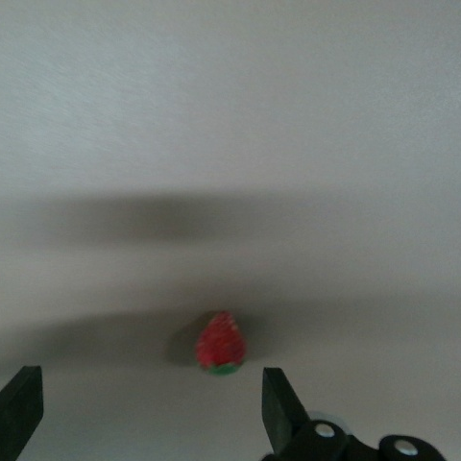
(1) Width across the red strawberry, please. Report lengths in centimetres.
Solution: 3.1 centimeters
